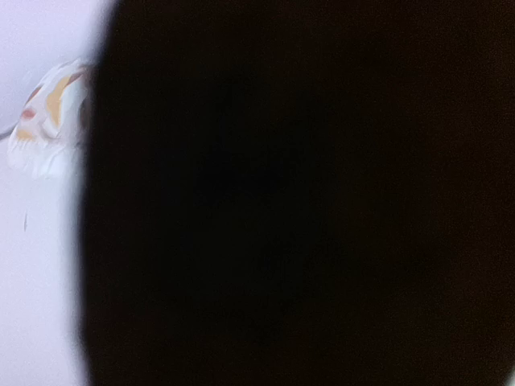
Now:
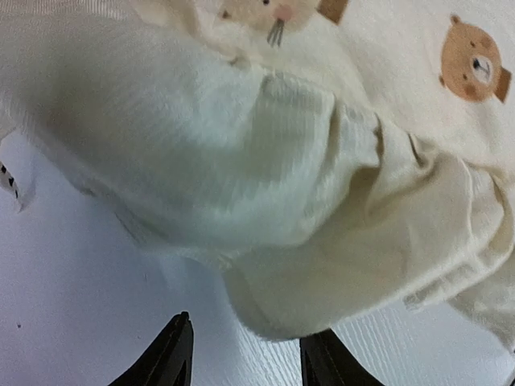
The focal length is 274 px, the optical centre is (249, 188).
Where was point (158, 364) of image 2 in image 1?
on the gripper
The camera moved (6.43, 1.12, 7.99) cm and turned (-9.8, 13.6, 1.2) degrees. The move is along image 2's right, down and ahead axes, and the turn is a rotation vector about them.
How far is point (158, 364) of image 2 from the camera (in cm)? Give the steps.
Match in image 1: it moves with the camera, so can't triangulate
Depth ≈ 6.3 cm
